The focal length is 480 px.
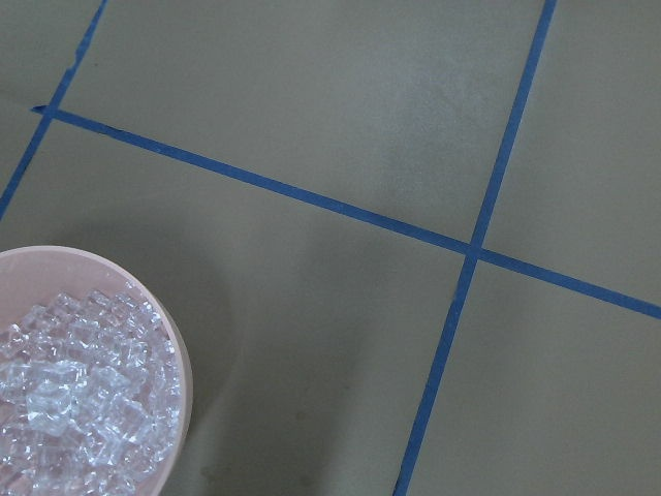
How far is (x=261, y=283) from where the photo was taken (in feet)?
1.319

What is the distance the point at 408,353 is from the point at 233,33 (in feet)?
1.095

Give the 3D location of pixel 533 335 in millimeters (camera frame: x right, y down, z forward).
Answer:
(163, 72, 387)

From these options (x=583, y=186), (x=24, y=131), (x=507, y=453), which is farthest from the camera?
(x=24, y=131)

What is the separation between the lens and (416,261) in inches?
15.81

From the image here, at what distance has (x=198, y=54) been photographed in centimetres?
44.8

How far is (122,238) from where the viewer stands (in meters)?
0.414

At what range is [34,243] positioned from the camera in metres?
0.416

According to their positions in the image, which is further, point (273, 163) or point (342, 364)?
point (273, 163)

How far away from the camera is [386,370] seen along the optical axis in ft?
1.262

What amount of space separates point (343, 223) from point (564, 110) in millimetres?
223

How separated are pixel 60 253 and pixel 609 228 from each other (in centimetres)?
42.7

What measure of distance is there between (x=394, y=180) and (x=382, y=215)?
33 millimetres

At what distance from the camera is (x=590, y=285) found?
15.47 inches

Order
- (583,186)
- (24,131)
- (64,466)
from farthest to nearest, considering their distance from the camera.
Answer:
(24,131) → (583,186) → (64,466)

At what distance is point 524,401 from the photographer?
14.82 inches

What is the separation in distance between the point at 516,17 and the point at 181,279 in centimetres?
38.9

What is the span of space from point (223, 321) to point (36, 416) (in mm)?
143

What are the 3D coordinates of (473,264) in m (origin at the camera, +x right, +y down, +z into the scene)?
(0.119, 0.015, 0.400)

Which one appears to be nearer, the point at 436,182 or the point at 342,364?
the point at 342,364

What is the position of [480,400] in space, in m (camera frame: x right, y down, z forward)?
(0.118, 0.122, 0.378)

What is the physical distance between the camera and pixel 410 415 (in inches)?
14.84

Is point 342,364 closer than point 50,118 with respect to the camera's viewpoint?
Yes
